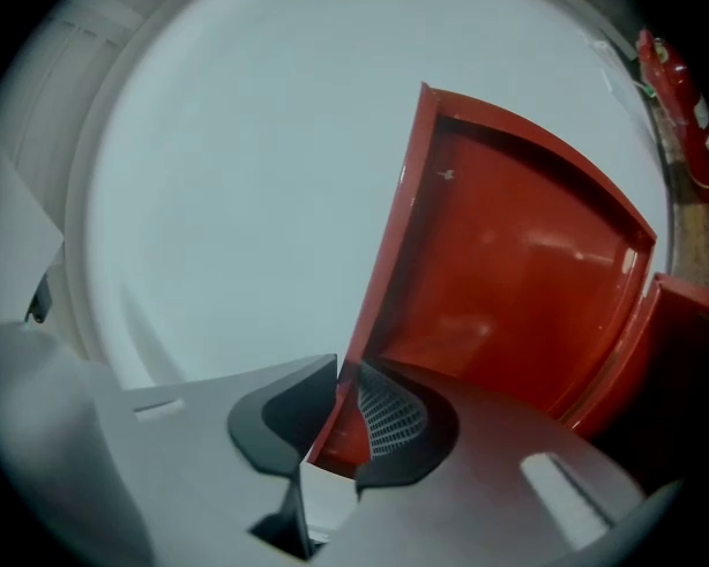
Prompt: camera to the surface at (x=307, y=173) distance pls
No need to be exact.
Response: Around 87 millimeters

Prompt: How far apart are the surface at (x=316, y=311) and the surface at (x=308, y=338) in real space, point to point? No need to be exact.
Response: Around 22 millimeters

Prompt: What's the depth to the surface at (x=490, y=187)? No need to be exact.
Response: Around 94 millimeters

